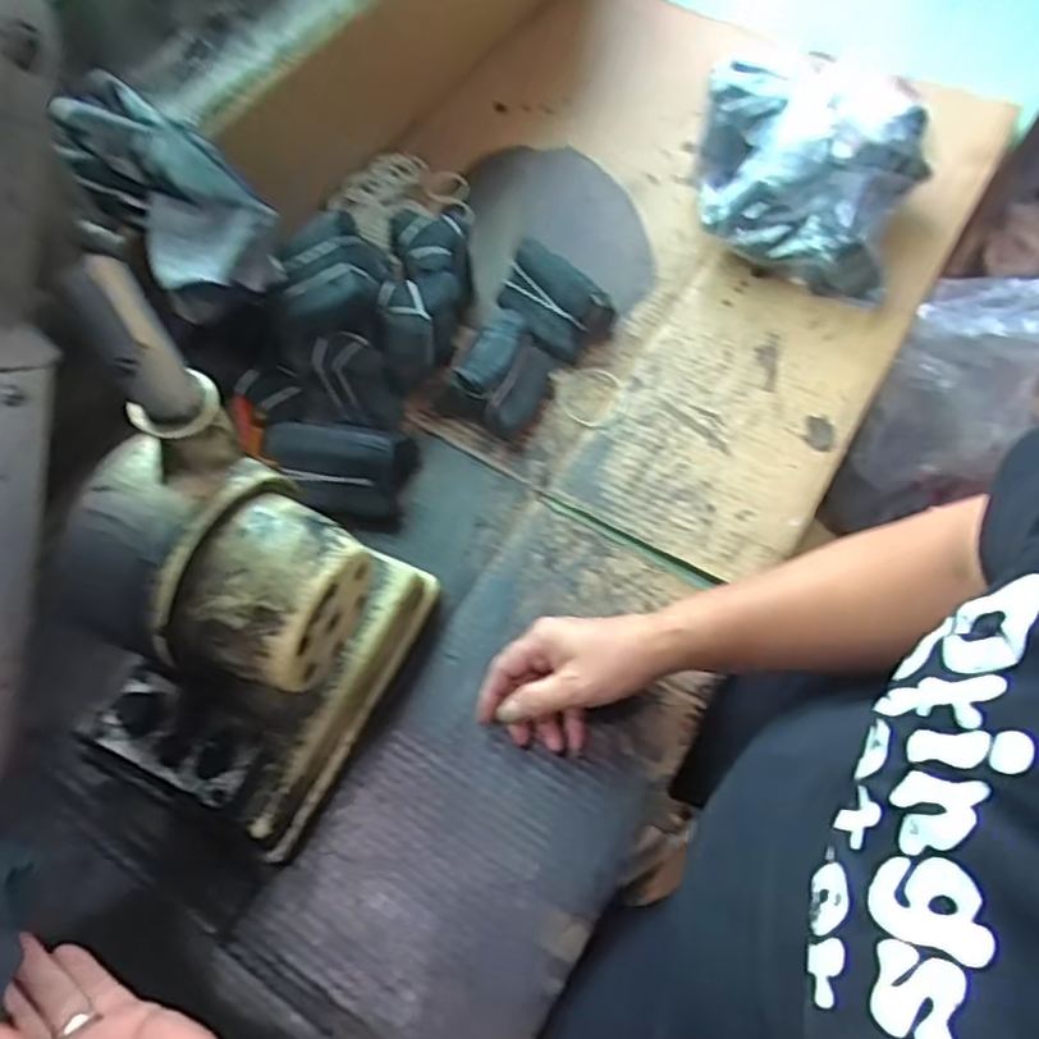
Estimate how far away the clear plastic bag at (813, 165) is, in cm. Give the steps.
Opposite edges: (813, 57), (813, 294)
Real size: about 22.3 cm
Size in the image = 294 - 57 = 237 px
Focal length: about 780 px
Distance = focal length * real size / size in the image = 780 * 22.3 / 237 = 73.4 cm
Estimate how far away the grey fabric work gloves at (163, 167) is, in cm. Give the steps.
Opposite edges: (91, 71), (258, 292)
Real size: about 19.7 cm
Size in the image = sqrt((258 - 91)^2 + (292 - 71)^2) = 277 px
Distance = focal length * real size / size in the image = 780 * 19.7 / 277 = 55.5 cm
